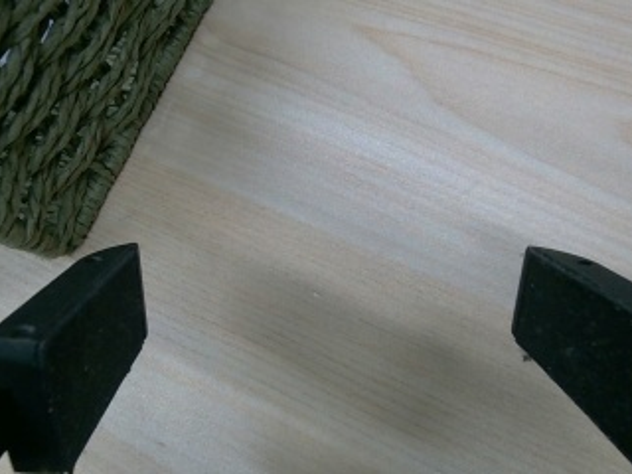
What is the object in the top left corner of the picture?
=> It is a dark green woven item that looks like part of a basket.
How far does the camera sit from the spot at (502, 295) in metres? Digits only.
=> 0.126
At what distance from the camera does the basket near (0, 119) appear in metres? Digits only.
=> 0.091
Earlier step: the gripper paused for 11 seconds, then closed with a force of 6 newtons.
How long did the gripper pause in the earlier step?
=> It paused for 11 seconds.
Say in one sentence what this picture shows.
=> Two black gripper fingers are held over a light wood-grain surface, with part of a dark green woven item in the upper left corner.
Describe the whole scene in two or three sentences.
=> The view looks down at a pale surface with a wood-grain pattern, which is mostly bare. A dark green item woven from twisted strands, probably a basket, comes into view at the top left. Black gripper fingers reach in from the left and right edges, with nothing between them.
whether the spot at (546, 447) is farther from the viewer than the spot at (79, 287)
Write 1 for yes and 0 for no.
=> 1
Depth estimate for the spot at (289, 356), please. (Unit: metres) Digits only.
=> 0.125
